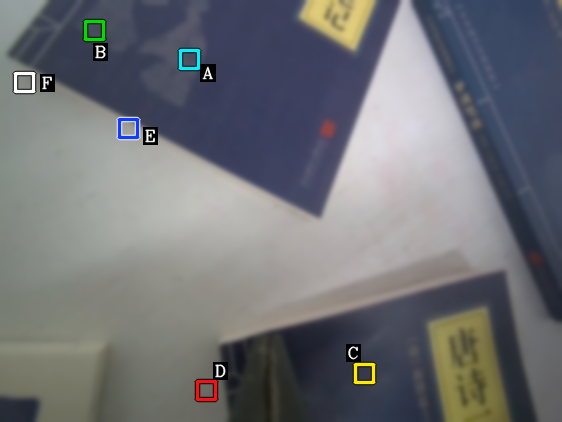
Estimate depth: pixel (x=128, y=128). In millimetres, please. 98
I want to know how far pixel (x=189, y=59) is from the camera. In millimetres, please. 101
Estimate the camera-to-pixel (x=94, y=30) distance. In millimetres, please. 92
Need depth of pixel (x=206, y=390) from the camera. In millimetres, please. 97
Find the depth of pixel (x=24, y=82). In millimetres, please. 90
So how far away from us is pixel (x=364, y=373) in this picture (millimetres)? 108
